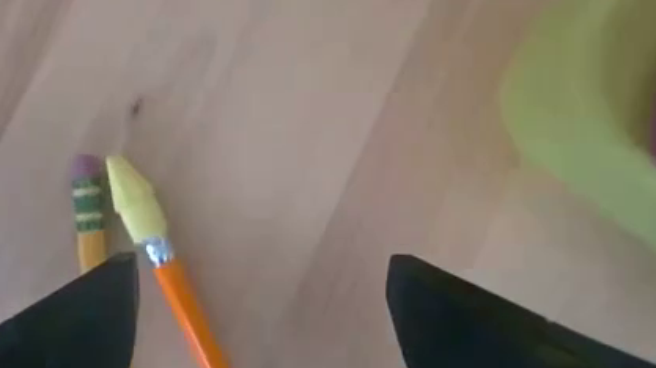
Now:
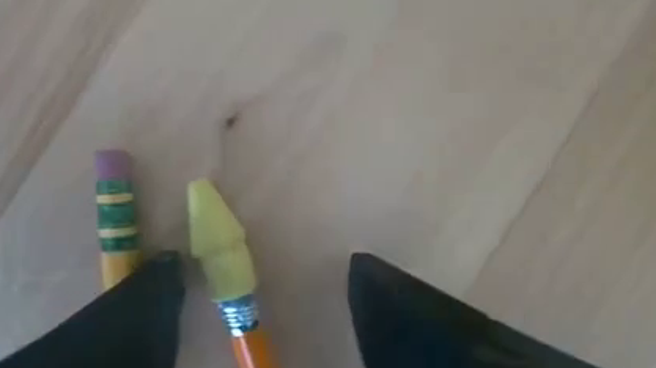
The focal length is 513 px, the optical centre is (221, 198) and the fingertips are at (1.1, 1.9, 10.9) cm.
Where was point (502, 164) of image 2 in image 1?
[337, 132]
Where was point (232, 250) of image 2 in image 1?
[142, 202]
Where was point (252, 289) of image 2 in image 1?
[163, 231]
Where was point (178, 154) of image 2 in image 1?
[100, 137]
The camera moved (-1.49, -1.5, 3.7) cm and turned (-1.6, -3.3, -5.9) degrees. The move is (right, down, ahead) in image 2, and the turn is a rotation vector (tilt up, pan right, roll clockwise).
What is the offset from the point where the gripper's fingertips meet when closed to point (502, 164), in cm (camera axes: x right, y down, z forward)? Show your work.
Match in image 1: (337, 132)
Lens distortion: small
Without the rotation = (337, 132) rotated by (1.6, 3.3, 5.9) degrees = (376, 130)
Disparity in x = 376 − 502 = -126 px
Pixels from centre = 376 − 221 = 155 px
Depth = (focal length × move right − pixels from centre × move ahead) ÷ disparity = (513 × (-1.49) − 155 × 3.7) ÷ (-126) = (-764.37 − 573.5) ÷ (-126) = -1337.87 ÷ (-126) = 10.6 cm
Right of the camera = (x − centre x) × depth ÷ focal length = (502 − 221) × 10.6 ÷ 513 = 5.8 cm
Down from the camera = (y − centre y) × depth ÷ focal length = (164 − 198) × 10.6 ÷ 513 = -0.7 cm
Offset = (right, down, depth) − fingertips = (5.8, -0.7, 10.6) − (1.1, 1.9, 10.9) = (4.7, -2.6, -0.3) cm
Between the fingers? no
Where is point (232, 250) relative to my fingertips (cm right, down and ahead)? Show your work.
Match in image 1: (142, 202)
Lens distortion: small
Without the rotation = (142, 202) rotated by (1.6, 3.3, 5.9) degrees = (173, 181)
Disparity in y = 181 − 250 = -69 px
Pixels from centre = 181 − 198 = -17 px
Depth = (focal length × move down − pixels from centre × move ahead) ÷ disparity = (513 × (-1.5) − (-17) × 3.7) ÷ (-69) = (-769.5 − (-62.9)) ÷ (-69) = -706.6 ÷ (-69) = 10.2 cm
Right of the camera = (x − centre x) × depth ÷ focal length = (232 − 221) × 10.2 ÷ 513 = 0.2 cm
Down from the camera = (y − centre y) × depth ÷ focal length = (250 − 198) × 10.2 ÷ 513 = 1.0 cm
Offset = (right, down, depth) − fingertips = (0.2, 1.0, 10.2) − (1.1, 1.9, 10.9) = (-0.9, -0.9, -0.7) cm
Between the fingers? maybe
